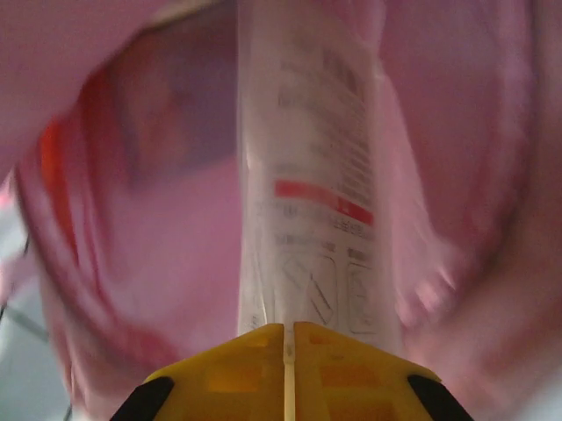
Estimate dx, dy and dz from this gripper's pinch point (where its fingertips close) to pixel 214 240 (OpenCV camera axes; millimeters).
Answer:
(-48, -16, 147)

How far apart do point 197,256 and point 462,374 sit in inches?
7.08

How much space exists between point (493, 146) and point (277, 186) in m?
0.153

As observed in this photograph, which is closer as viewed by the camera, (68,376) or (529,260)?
(529,260)

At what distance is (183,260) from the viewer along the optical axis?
0.808 feet

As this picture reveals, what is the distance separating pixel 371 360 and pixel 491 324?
16.3 centimetres

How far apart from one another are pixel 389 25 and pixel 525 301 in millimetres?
176

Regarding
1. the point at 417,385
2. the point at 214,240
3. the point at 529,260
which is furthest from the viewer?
the point at 214,240

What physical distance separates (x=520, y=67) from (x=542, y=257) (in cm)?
10.7

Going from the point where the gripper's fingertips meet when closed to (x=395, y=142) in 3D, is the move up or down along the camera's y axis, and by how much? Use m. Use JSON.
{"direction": "up", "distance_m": 0.077}

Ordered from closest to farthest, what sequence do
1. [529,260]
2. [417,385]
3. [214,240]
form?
[417,385] < [529,260] < [214,240]

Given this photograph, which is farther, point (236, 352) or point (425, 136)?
point (425, 136)

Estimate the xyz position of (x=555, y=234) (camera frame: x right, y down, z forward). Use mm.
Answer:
(148, 11, 185)

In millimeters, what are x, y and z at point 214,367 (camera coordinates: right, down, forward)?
(-13, 31, 70)

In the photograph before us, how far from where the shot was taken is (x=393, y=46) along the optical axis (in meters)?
0.206

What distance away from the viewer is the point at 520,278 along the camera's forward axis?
19.0cm

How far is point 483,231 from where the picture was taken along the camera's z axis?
195 mm

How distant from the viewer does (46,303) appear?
0.276 m

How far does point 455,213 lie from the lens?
0.200 m

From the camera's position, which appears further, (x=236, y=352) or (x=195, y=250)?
(x=195, y=250)

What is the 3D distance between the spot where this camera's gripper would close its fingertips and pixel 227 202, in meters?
0.155

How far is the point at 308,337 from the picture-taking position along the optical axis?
3.17 inches

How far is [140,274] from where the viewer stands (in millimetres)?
255

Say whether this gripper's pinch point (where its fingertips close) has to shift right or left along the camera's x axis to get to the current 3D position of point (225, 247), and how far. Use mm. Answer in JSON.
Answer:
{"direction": "left", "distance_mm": 40}

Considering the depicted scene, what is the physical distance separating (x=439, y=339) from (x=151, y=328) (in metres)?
0.193

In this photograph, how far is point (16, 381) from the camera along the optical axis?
0.287 metres

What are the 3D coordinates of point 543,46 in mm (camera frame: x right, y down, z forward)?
(146, -93, 191)
